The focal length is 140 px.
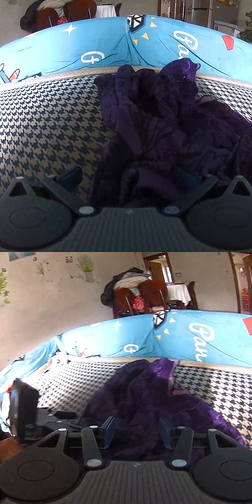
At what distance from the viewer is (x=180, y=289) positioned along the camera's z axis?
1550 millimetres

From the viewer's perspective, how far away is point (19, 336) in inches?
38.94

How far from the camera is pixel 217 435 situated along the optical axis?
70mm

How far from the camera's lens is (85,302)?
1537mm

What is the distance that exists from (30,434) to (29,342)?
1.255m

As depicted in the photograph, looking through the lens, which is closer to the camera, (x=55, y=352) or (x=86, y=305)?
(x=55, y=352)

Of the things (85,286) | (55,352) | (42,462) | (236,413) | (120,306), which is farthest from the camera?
(120,306)

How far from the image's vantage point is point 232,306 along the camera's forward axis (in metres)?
2.684

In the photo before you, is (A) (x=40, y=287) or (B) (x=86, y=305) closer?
(A) (x=40, y=287)

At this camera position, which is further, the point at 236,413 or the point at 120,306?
the point at 120,306

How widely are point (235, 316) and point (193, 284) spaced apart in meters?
1.928

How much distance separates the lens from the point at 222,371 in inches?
14.55

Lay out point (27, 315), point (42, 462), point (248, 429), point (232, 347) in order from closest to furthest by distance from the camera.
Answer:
point (42, 462) → point (248, 429) → point (232, 347) → point (27, 315)

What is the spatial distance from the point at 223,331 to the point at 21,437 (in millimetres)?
543

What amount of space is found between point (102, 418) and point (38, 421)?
0.135m

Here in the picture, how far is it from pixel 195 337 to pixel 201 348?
0.042 m

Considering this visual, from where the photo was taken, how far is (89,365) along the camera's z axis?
0.677 m

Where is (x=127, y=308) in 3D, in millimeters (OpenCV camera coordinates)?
(7, -899, 1718)

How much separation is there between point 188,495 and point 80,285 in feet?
6.221

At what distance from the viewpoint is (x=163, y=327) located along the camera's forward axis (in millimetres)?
481

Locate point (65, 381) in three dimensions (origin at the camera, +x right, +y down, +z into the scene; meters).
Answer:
(-0.273, 0.015, 0.612)

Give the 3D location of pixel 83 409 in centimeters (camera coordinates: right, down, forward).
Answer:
(-12.9, 9.3, 41.6)

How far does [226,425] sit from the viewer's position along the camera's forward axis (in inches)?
8.28
